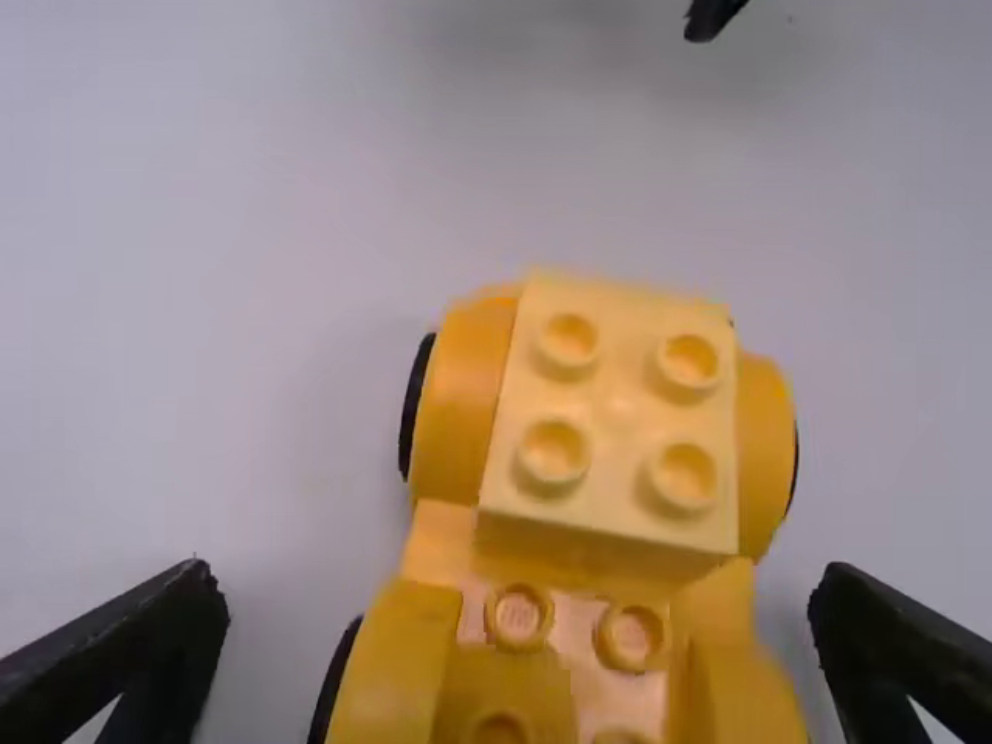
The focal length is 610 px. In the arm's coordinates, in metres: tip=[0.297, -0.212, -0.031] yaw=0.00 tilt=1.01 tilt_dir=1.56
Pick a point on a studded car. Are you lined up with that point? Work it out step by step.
Studded car: at (603, 520)
Spot straight below the gripper: (512, 597)
Gap right in the image ≈ 0.010 m
Gap up in the image ≈ 0.001 m
Image right, in the arm's axes = (cos(yaw), sin(yaw)) = (cos(0.00), sin(0.00)) = (1.000, 0.000)
Image up, in the arm's axes = (-sin(yaw), cos(yaw)) = (0.000, 1.000)
Move = gap right · image right + gap up · image up = 0.010 · (1.000, 0.000) + 0.001 · (0.000, 1.000) = (0.010, 0.001) m
Goal = tip + move = (0.297, -0.212) + (0.010, 0.001) = (0.307, -0.211) m
Length of the move = √(0.010² + 0.001²) = 0.010 m
Lined up (within 0.02 m)? 0.010 < 0.02, so yes
